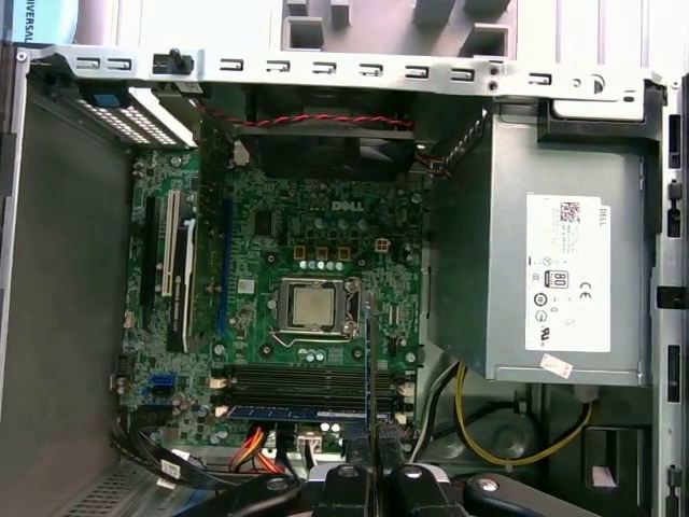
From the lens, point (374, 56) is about 20.1 cm away.
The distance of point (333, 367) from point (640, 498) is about 21.1 cm.
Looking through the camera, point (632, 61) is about 38.8 cm away.
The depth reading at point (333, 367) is 34.9 cm.
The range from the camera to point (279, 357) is 34.9 cm.
